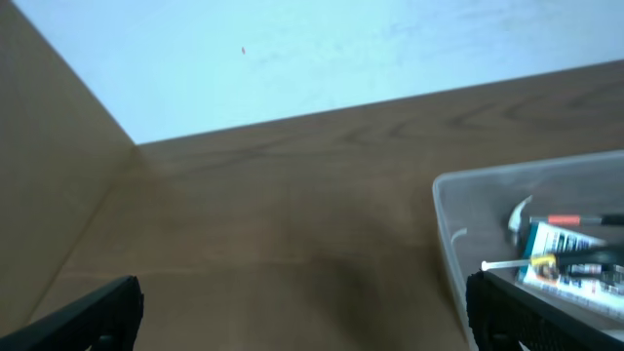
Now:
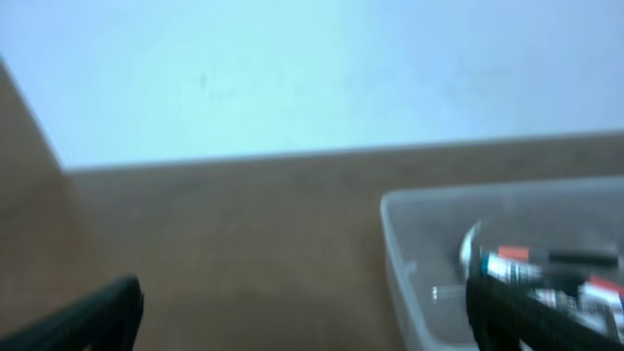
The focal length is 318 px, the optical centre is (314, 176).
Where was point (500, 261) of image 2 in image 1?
[549, 230]
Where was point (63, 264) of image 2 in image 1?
[164, 239]
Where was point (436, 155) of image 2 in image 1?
[489, 99]
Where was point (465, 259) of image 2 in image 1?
[514, 227]
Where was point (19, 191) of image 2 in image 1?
[108, 171]
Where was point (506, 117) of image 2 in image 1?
[575, 47]
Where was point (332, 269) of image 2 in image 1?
[388, 237]
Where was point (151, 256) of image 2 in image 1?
[231, 229]
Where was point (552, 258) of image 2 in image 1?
[606, 222]
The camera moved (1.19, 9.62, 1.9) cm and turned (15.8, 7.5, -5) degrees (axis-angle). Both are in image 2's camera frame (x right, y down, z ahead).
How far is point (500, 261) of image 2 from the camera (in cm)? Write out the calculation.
Same point in image 1: (549, 230)
Lens distortion: small
With the camera's turn undone = (549, 230) rotated by (-15.8, -7.5, 5) degrees = (499, 338)
Parallax in y = 338 - 261 = 77 px
Pixels from centre = 338 - 176 = 162 px
Depth = (focal length * move down - pixels from centre * move ahead) / parallax = (318 * 9.62 - 162 * 1.9) / 77 = (3059.16 - 307.8) / 77 = 2751.36 / 77 = 35.7 cm
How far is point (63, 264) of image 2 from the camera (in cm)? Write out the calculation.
Same point in image 1: (164, 239)
Lens distortion: small
With the camera's turn undone = (164, 239) rotated by (-15.8, -7.5, 5) degrees = (80, 329)
Parallax in y = 329 - 264 = 65 px
Pixels from centre = 329 - 176 = 153 px
Depth = (focal length * move down - pixels from centre * move ahead) / parallax = (318 * 9.62 - 153 * 1.9) / 65 = (3059.16 - 290.7) / 65 = 2768.46 / 65 = 42.6 cm
